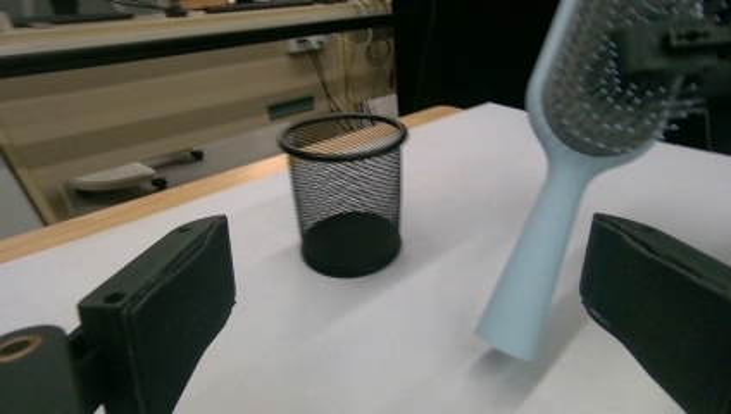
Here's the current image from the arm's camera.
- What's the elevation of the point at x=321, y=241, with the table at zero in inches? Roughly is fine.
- 1 in
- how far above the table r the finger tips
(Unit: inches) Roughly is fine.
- 5 in
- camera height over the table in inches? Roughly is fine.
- 7 in
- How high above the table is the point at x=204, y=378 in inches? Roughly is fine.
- 0 in
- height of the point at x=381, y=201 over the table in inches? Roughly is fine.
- 2 in
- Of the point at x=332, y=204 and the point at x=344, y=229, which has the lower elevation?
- The point at x=344, y=229
